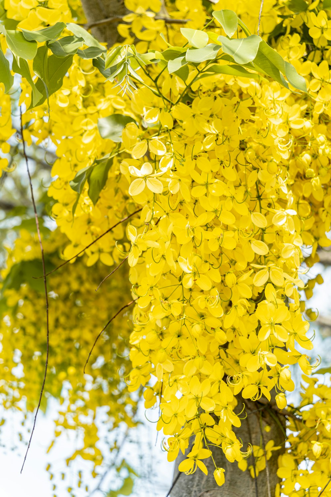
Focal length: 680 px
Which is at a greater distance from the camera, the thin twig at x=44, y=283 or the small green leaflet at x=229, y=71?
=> the thin twig
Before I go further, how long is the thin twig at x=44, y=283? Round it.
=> approximately 54 centimeters
